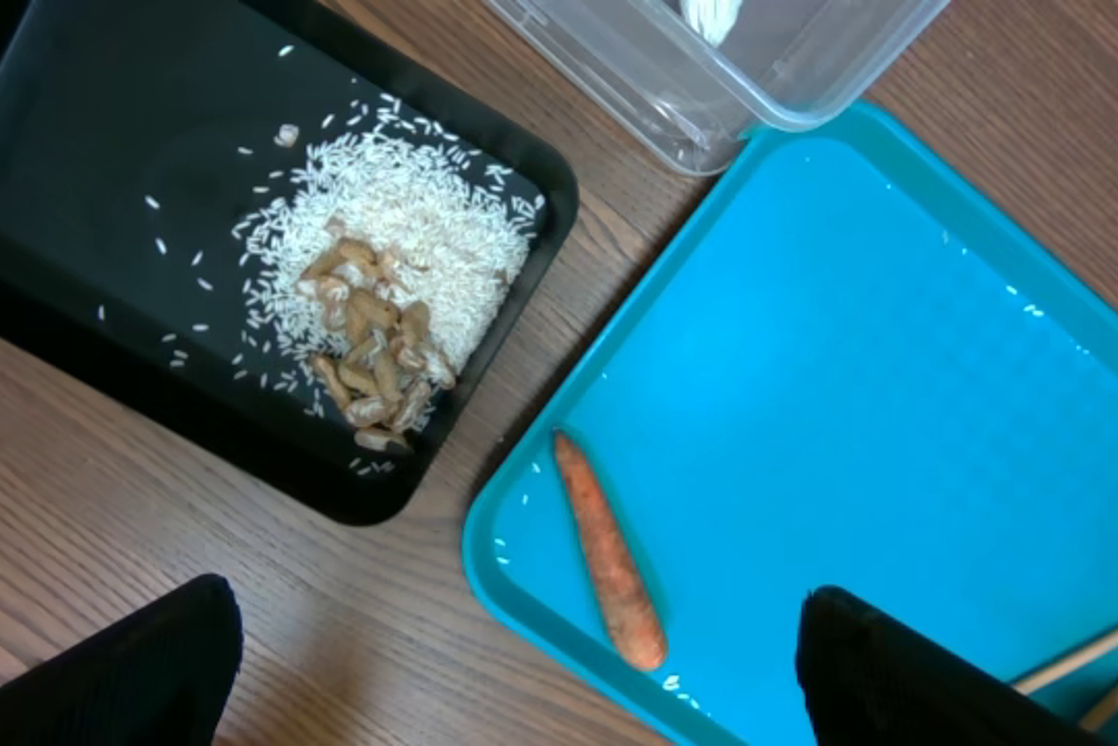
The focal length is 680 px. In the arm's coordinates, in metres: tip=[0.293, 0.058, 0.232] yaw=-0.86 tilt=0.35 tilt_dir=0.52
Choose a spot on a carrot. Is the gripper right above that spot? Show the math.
Carrot: at (632, 622)
Going straight down, the gripper lands at: (486, 389)
Offset right in the image ~ 0.069 m
Offset up in the image ~ -0.110 m
Image right, in the arm's axes = (cos(yaw), sin(yaw)) = (cos(-0.86), sin(-0.86)) = (0.652, -0.758)
Image up, in the arm's axes = (-sin(yaw), cos(yaw)) = (0.758, 0.652)
Move = offset right * image right + offset up * image up = 0.069 * (0.652, -0.758) + (-0.110) * (0.758, 0.652) = (-0.038, -0.124) m
Target = tip + move = (0.293, 0.058) + (-0.038, -0.124) = (0.255, -0.066) m
Length of the move = sqrt((-0.038)**2 + (-0.124)**2) = 0.130 m
Lined up (within 0.02 m)? 0.130 >= 0.02, so no
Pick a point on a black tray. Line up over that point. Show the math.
Black tray: at (158, 85)
Going straight down, the gripper lands at: (486, 389)
Offset right in the image ~ -0.151 m
Offset up in the image ~ 0.140 m
Image right, in the arm's axes = (cos(yaw), sin(yaw)) = (cos(-0.86), sin(-0.86)) = (0.652, -0.758)
Image up, in the arm's axes = (-sin(yaw), cos(yaw)) = (0.758, 0.652)
Move = offset right * image right + offset up * image up = -0.151 * (0.652, -0.758) + 0.140 * (0.758, 0.652) = (0.008, 0.206) m
Target = tip + move = (0.293, 0.058) + (0.008, 0.206) = (0.301, 0.264) m
Length of the move = sqrt(0.008**2 + 0.206**2) = 0.206 m
Lined up before the move (within 0.02 m)? 0.206 >= 0.02, so no
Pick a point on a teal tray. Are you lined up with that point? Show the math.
Teal tray: at (872, 413)
Going straight down, the gripper lands at: (486, 389)
Offset right in the image ~ 0.197 m
Offset up in the image ~ -0.012 m
Image right, in the arm's axes = (cos(yaw), sin(yaw)) = (cos(-0.86), sin(-0.86)) = (0.652, -0.758)
Image up, in the arm's axes = (-sin(yaw), cos(yaw)) = (0.758, 0.652)
Move = offset right * image right + offset up * image up = 0.197 * (0.652, -0.758) + (-0.012) * (0.758, 0.652) = (0.119, -0.157) m
Target = tip + move = (0.293, 0.058) + (0.119, -0.157) = (0.412, -0.099) m
Length of the move = sqrt(0.119**2 + (-0.157)**2) = 0.197 m
Lined up (within 0.02 m)? 0.197 >= 0.02, so no
